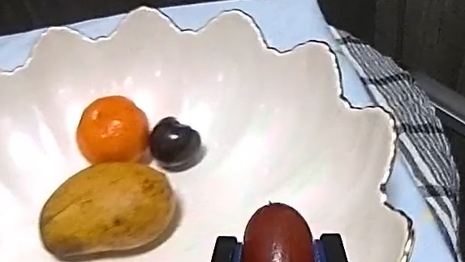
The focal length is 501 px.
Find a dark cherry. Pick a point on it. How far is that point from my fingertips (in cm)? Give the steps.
Where the fingertips would meet: pixel (279, 256), depth: about 12.9 cm
Dark cherry: pixel (176, 142), depth: about 27.7 cm
Ahead = object depth - fingertip depth = 27.7 - 12.9 = 14.8 cm
Right of the fingertips: about -5.7 cm
Down from the fingertips: about -2.3 cm
Distance = sqrt(ahead^2 + right^2 + down^2) = sqrt(14.8^2 + (-5.7)^2 + (-2.3)^2) = 16.0 cm
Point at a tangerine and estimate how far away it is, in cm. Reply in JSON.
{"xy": [111, 130], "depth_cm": 26.9}
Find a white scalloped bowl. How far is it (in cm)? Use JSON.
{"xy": [10, 112], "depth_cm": 28.8}
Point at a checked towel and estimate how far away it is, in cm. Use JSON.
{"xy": [420, 129], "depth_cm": 30.8}
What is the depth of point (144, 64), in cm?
30.6
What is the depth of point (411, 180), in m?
0.267
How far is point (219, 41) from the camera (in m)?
0.293
